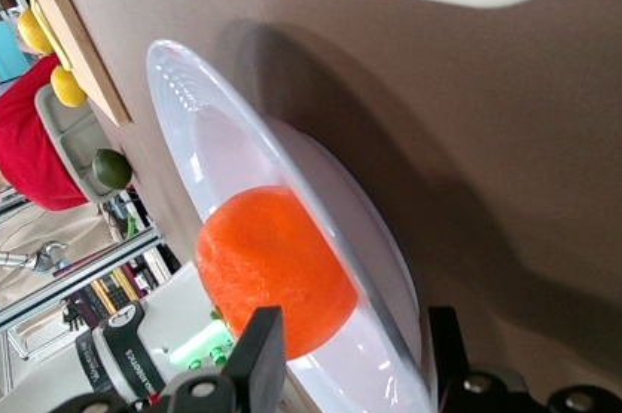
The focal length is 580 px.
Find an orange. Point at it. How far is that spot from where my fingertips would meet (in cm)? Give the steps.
Where the fingertips would meet: pixel (353, 334), depth: about 16.4 cm
Orange: pixel (264, 256), depth: about 20.4 cm
Forward = object depth - fingertip depth = 20.4 - 16.4 = 4.0 cm
Right of the fingertips: about -3.4 cm
Down from the fingertips: about -1.3 cm
Total distance = sqrt(forward^2 + right^2 + down^2) = sqrt(4.0^2 + (-3.4)^2 + (-1.3)^2) = 5.4 cm
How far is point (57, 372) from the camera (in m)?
0.700
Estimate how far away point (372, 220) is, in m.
0.183
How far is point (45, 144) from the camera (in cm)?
179.7
